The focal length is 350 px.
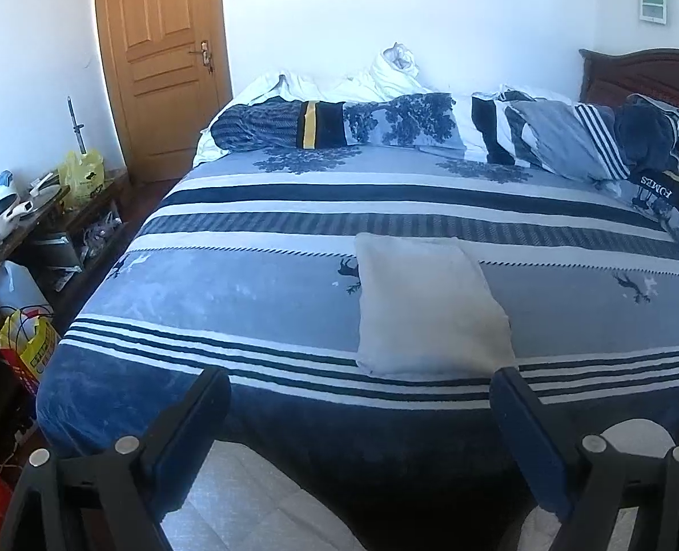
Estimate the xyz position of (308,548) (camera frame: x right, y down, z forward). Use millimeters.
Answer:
(-33, 248, 249)

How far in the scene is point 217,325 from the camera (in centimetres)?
57.5

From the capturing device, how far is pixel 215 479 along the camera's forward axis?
0.30m

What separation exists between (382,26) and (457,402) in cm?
204.6

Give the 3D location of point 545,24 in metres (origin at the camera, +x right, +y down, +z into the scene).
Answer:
(1.247, -1.567, 1.480)

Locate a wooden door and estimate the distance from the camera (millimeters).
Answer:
(160, 61), 1826 millimeters

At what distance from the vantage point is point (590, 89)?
159.6 cm

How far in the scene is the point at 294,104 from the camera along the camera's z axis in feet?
3.95

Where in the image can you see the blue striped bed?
(195, 301)

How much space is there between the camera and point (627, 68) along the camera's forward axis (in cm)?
119.0

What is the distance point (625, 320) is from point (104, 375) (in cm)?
95.6

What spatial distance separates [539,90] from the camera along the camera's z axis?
4.593 ft

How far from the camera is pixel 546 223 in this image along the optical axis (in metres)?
0.77

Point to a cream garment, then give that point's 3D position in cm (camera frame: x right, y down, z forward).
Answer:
(426, 310), at (12.9, 5.2, 51.5)

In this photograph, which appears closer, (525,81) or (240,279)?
(240,279)

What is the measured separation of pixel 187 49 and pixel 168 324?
207.5cm

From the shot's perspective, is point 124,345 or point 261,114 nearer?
point 124,345

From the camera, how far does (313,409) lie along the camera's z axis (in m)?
0.45

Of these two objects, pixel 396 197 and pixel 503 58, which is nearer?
pixel 396 197

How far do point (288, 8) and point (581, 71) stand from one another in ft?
6.29
